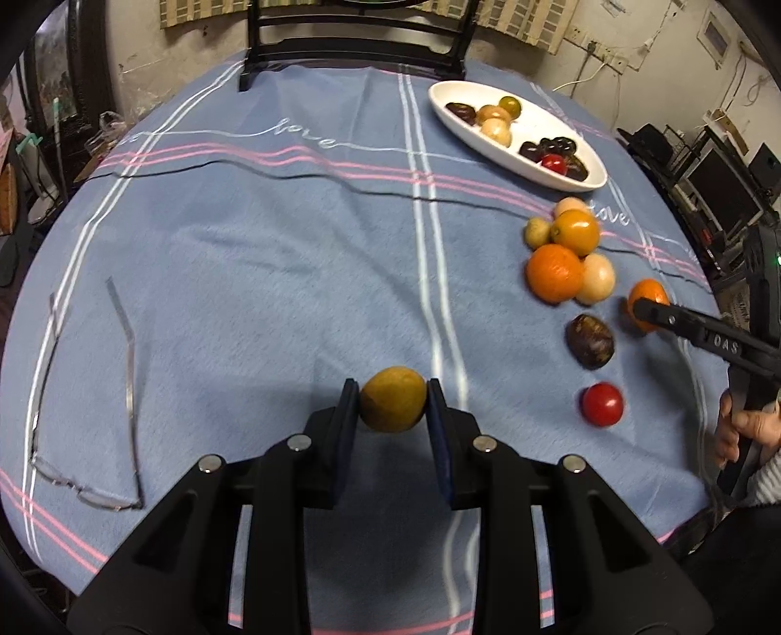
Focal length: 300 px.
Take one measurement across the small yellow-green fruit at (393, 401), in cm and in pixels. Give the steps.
Real size ≈ 2.7 cm
Opposite edges: (393, 366), (393, 433)
Size in pixels = 433 − 366 = 67 px
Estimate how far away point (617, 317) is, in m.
0.213
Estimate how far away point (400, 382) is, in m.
0.111
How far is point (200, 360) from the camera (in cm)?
14.0
